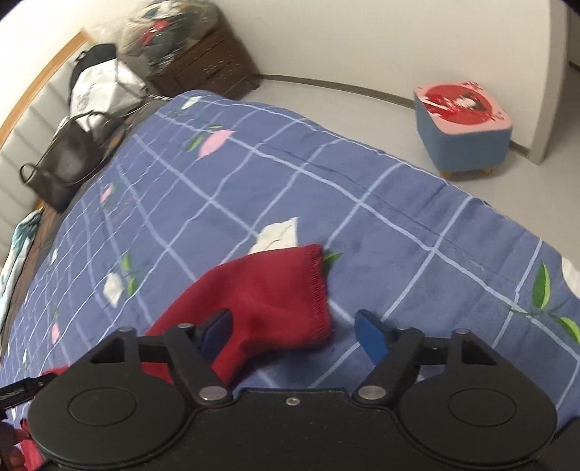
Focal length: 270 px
Nearer to camera: pixel (144,77), or pixel (413,222)?
Pixel (413,222).
Pixel (434,254) is how far from the camera, in millimetres? No need to be exact. Spell it out.
One hundred seventy-one millimetres.
Does pixel (246,303) lie farther from the camera than pixel (257,234)?
No.
